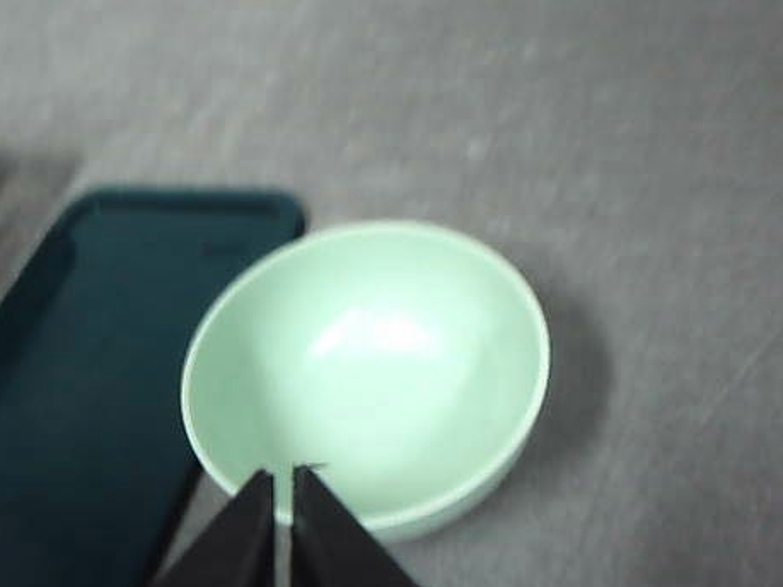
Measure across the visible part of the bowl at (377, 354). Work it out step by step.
Actual size ≈ 13.7 cm
Edges: (190, 348), (540, 402)
Size in the image = √((540 - 190)² + (402 - 348)²) = 354 px
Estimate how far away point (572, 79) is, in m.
0.429
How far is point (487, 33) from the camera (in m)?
0.478
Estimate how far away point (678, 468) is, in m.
0.282
